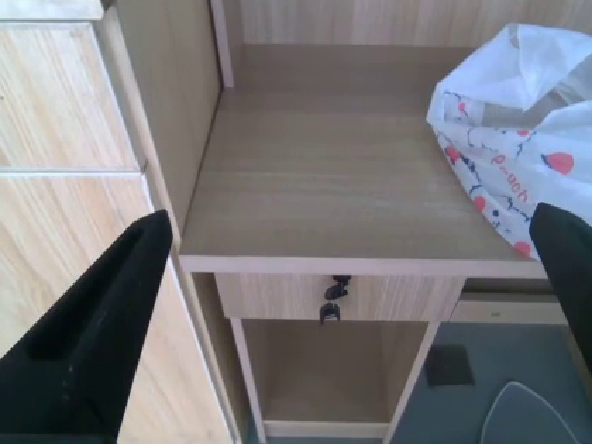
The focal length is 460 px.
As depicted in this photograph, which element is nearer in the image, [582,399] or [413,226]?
[413,226]

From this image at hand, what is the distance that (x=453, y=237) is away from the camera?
0.506 metres

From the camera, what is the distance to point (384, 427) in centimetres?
94.9

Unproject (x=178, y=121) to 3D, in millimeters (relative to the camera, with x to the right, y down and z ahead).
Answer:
(-122, -102, 488)

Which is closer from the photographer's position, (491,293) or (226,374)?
(491,293)

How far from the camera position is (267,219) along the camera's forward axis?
0.527 m

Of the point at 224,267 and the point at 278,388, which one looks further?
the point at 278,388

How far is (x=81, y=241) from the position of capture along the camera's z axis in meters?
0.488

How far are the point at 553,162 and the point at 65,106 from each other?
1.439 feet

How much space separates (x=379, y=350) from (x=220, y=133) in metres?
0.629

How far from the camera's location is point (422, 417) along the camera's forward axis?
1062 millimetres

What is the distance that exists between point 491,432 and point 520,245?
0.753 m

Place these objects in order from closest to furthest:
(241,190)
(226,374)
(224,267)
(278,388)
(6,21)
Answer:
(6,21), (224,267), (241,190), (226,374), (278,388)

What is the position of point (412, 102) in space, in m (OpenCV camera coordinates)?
(0.169, -0.172, 0.679)

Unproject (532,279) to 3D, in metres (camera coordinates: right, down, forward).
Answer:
(0.275, 0.068, 0.532)

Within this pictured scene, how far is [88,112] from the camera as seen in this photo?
372mm

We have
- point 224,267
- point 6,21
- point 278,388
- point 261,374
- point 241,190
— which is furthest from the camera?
point 278,388

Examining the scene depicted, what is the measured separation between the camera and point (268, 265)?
19.58 inches

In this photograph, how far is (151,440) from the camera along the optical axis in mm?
940

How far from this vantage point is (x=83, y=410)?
0.082 m

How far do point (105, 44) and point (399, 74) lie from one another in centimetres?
50.1

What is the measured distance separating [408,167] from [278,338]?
1.930ft

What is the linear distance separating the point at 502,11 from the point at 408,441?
34.76 inches
